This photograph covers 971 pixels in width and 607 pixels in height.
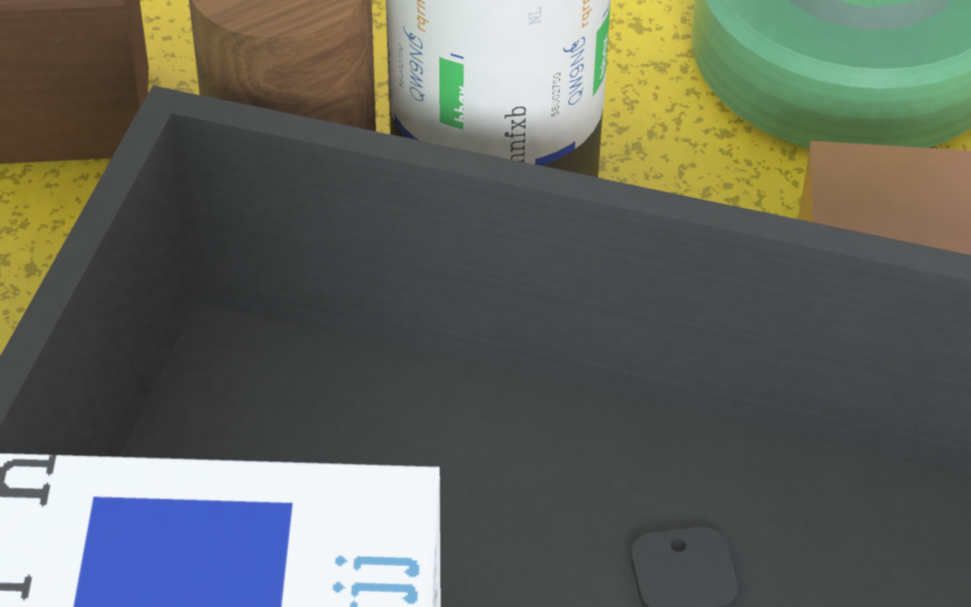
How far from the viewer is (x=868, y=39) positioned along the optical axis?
0.66 metres

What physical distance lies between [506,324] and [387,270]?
35mm

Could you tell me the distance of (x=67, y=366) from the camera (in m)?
0.54

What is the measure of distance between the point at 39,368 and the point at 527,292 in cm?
13.2

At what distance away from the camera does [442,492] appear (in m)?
0.58

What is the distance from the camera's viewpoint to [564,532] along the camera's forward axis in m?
0.58

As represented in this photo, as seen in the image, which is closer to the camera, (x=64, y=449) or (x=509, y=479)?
(x=64, y=449)

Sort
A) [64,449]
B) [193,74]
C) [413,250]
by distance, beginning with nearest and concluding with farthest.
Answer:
1. [64,449]
2. [413,250]
3. [193,74]

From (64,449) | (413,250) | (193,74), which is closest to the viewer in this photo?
(64,449)

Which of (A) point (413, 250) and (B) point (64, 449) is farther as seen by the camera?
(A) point (413, 250)

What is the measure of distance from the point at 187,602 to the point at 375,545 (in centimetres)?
2.6

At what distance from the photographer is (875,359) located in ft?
1.86

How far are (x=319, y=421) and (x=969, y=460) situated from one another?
0.559ft

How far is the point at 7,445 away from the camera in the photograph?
0.51 metres

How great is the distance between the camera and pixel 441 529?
576 millimetres

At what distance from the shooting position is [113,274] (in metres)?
0.56

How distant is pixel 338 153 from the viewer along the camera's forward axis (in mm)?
567

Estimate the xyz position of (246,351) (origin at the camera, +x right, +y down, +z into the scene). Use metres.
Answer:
(-0.065, 0.013, 0.616)

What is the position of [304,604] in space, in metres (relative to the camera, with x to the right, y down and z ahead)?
(-0.024, 0.039, 0.294)

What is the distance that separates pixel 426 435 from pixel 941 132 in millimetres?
187

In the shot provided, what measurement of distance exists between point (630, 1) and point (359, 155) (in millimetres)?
181

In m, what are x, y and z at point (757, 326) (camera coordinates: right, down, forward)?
(0.069, 0.006, 0.571)
